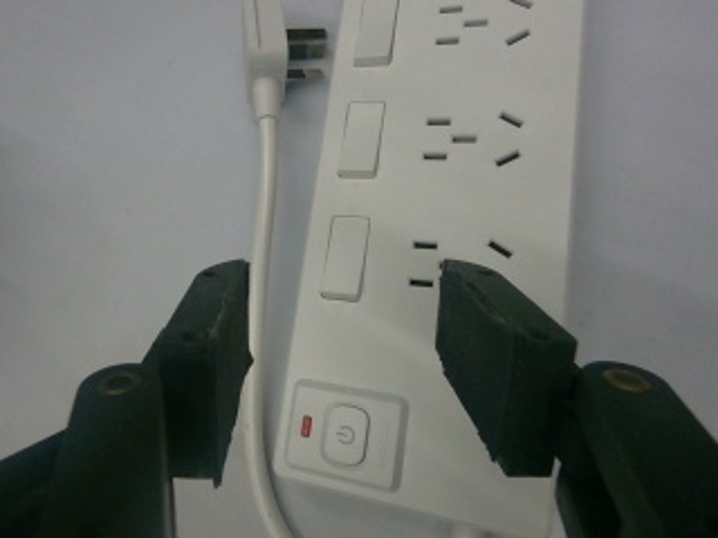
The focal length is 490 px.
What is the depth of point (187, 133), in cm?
23.7
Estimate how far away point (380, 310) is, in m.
0.163
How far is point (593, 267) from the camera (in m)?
0.165
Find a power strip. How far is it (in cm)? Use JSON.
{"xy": [447, 178], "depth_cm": 16.4}
